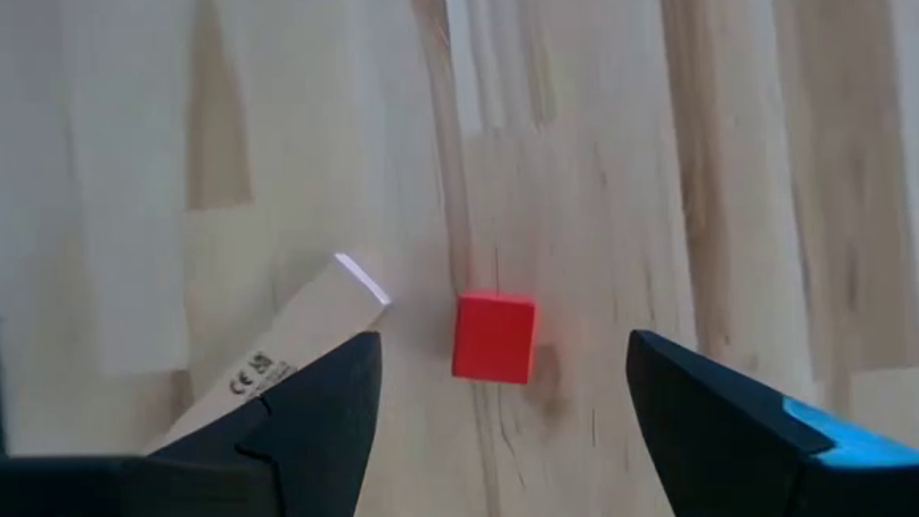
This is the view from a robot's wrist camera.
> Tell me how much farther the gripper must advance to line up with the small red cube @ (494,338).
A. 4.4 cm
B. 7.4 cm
B
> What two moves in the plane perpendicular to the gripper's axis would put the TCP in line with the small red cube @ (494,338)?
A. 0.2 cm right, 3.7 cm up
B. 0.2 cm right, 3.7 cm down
B
